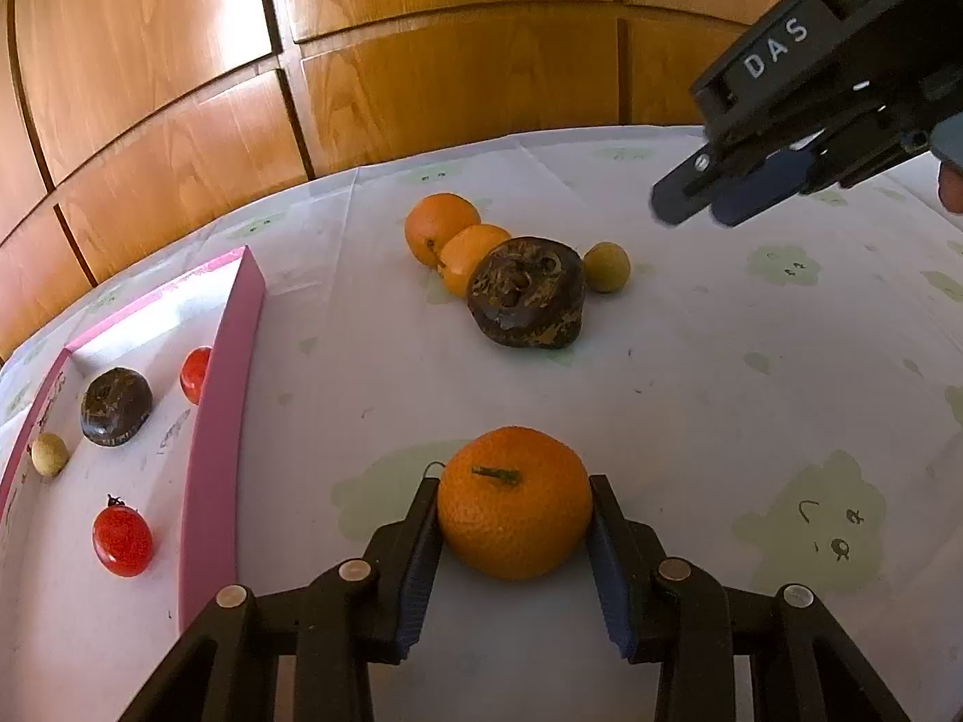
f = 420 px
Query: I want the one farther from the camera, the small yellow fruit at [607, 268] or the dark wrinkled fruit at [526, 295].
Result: small yellow fruit
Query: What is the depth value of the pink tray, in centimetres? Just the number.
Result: 12.2
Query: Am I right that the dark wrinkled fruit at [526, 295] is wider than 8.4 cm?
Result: nope
